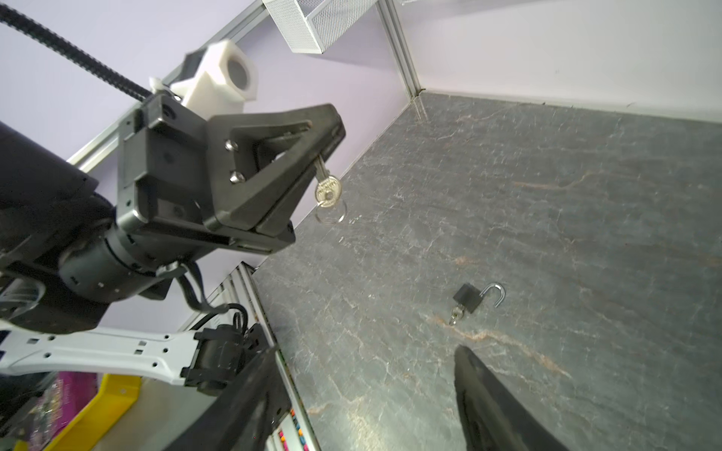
Measured from the camera, the surface at (85, 187) is 15.8 centimeters away.
Measured from the camera, the surface at (400, 209) is 55.3 centimeters away.
Measured from the camera, the surface at (605, 171) is 39.5 centimeters away.
